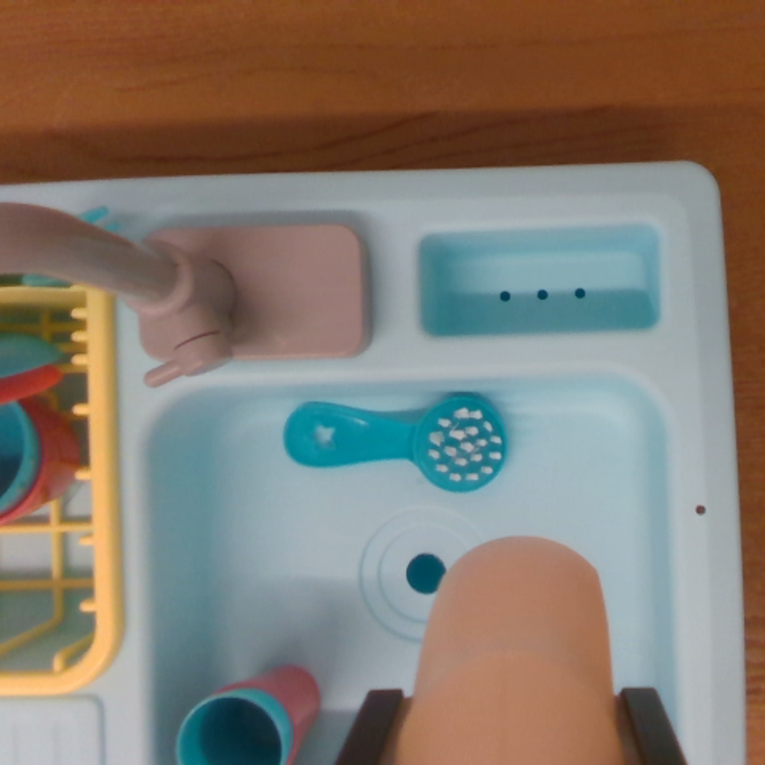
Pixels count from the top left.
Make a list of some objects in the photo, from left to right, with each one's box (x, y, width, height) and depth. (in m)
yellow dish rack: [0, 285, 123, 411], 0.430 m
pink toy faucet: [0, 204, 368, 183], 0.329 m
red toy cup: [0, 398, 80, 126], 0.393 m
light blue toy sink: [2, 163, 742, 602], 0.412 m
pink toy cup: [177, 666, 143, 99], 0.416 m
blue toy brush: [284, 395, 221, 97], 0.414 m

